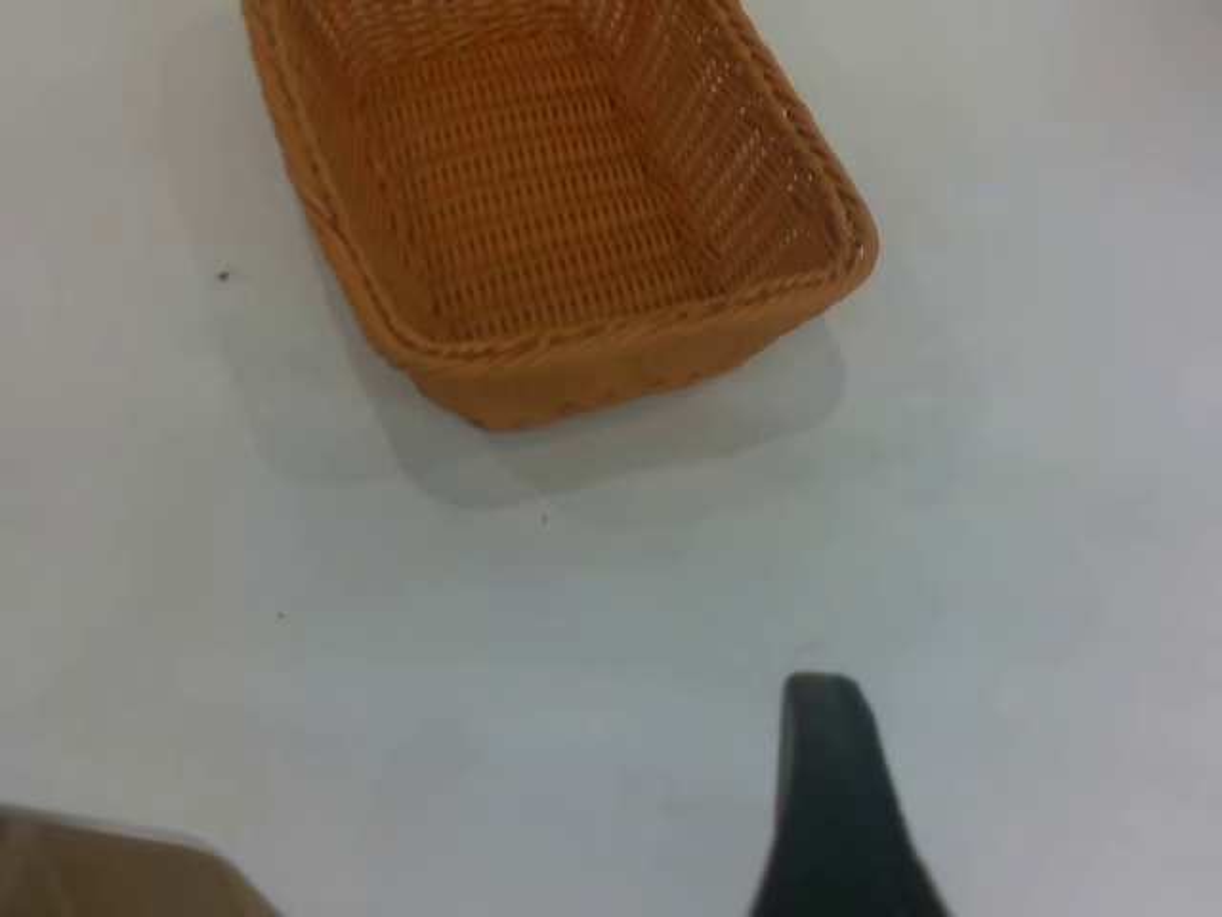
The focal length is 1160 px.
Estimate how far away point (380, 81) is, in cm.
57.4
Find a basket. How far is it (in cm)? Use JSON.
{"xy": [575, 201], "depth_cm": 54.8}
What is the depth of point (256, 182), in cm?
54.8
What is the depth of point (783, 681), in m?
0.438
